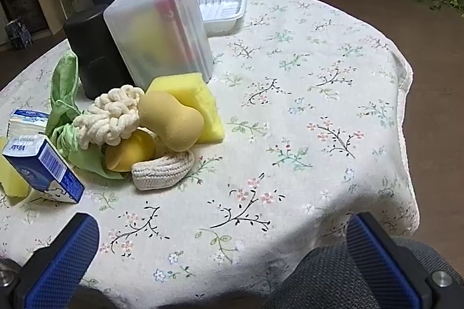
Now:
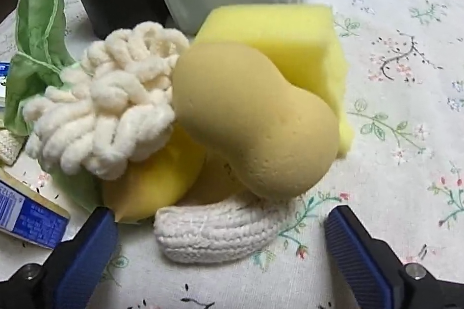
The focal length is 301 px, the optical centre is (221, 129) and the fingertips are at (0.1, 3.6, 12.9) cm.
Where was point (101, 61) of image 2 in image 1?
[106, 102]
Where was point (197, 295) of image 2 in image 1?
[151, 204]
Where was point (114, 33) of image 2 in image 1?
[111, 90]
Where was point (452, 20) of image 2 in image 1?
[310, 63]
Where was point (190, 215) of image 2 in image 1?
[147, 163]
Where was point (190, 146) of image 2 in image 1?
[146, 134]
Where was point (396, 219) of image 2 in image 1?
[246, 165]
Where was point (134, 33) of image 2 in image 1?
[121, 89]
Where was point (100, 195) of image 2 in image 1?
[103, 163]
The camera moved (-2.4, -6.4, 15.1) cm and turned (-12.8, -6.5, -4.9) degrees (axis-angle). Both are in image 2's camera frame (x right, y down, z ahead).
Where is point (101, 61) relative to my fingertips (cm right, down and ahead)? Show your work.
Same point in image 1: (106, 102)
Lens distortion: too large to triangulate
Depth ≈ 11.3 cm
Right of the camera ≈ -4.9 cm
Down from the camera ≈ -2.7 cm
From the fingertips = (right, down, depth) - fingertips = (-4.9, -2.7, 11.3) - (0.1, 3.6, 12.9) = (-5.0, -6.3, -1.6) cm
Between the fingers? no
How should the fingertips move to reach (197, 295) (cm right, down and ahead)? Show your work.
Same point in image 1: (151, 204)
Lens distortion: too large to triangulate
Depth ≈ 11.0 cm
Right of the camera ≈ -1.0 cm
Down from the camera ≈ 6.8 cm
From the fingertips = (right, down, depth) - fingertips = (-1.0, 6.8, 11.0) - (0.1, 3.6, 12.9) = (-1.1, 3.2, -1.9) cm
Between the fingers? no
